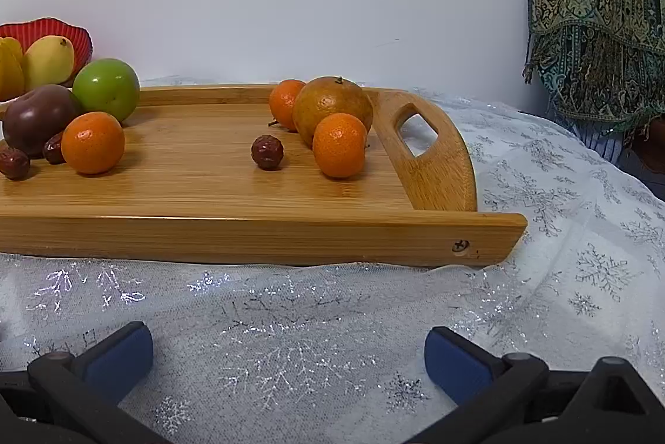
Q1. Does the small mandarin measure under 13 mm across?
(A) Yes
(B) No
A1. B

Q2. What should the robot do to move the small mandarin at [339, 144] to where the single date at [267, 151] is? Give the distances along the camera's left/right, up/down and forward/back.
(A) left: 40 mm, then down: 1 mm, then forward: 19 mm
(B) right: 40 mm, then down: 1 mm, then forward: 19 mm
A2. A

